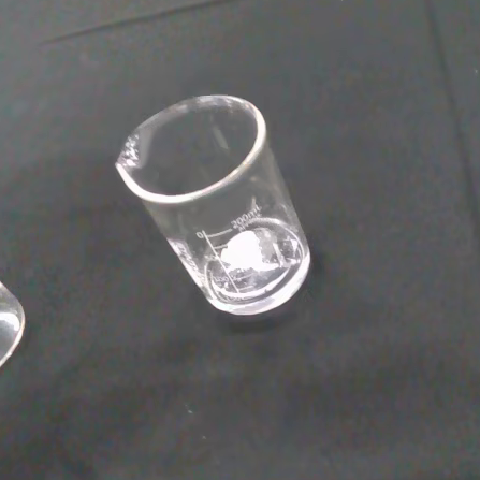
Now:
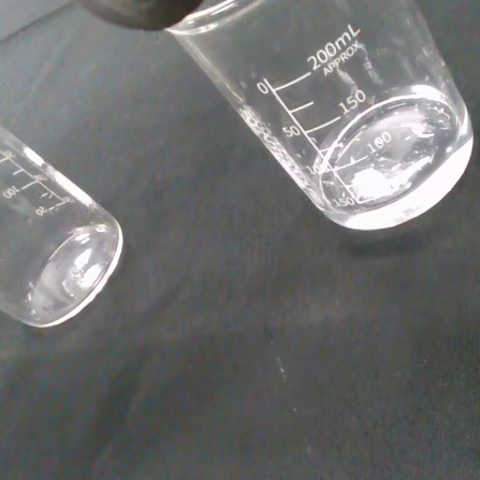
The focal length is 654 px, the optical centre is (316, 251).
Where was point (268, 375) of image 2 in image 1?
[179, 416]
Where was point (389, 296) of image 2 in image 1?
[262, 360]
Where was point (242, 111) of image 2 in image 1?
[175, 241]
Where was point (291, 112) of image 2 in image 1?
[213, 247]
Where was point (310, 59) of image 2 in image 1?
[233, 222]
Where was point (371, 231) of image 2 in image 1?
[244, 315]
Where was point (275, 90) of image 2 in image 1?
[207, 237]
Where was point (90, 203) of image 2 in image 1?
out of view
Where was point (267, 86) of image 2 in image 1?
[203, 234]
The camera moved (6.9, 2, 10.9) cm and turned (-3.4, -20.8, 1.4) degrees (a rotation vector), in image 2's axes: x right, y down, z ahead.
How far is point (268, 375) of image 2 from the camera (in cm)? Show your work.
Match in image 1: (179, 416)
Lens distortion: small
Without the rotation = (179, 416) rotated by (3.4, 20.8, -1.4) degrees = (423, 374)
Disparity in x = 423 - 268 = 155 px
Pixels from centre = 423 - 316 = 107 px
Depth = (focal length × move right - pixels from centre × move ahead) / disparity = (654 × 6.9 - 107 × 10.9) / 155 = (4512.6 - 1166.3) / 155 = 3346.3 / 155 = 21.6 cm
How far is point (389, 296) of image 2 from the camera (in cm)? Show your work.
Match in image 1: (262, 360)
Lens distortion: small
Without the rotation = (262, 360) rotated by (3.4, 20.8, -1.4) degrees = (506, 322)
Disparity in x = 506 - 389 = 117 px
Pixels from centre = 506 - 316 = 190 px
Depth = (focal length × move right - pixels from centre × move ahead) / disparity = (654 × 6.9 - 190 × 10.9) / 117 = (4512.6 - 2071) / 117 = 2441.6 / 117 = 20.9 cm
